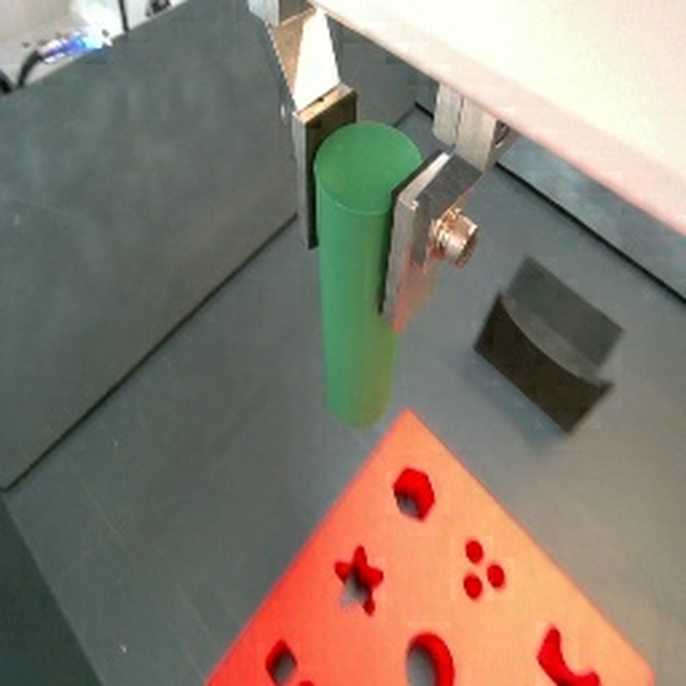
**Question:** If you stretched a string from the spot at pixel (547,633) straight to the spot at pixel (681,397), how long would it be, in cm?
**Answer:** 28.9

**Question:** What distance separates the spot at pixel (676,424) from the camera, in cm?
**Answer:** 44.4

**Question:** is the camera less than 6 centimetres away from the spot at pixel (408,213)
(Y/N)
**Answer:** N.

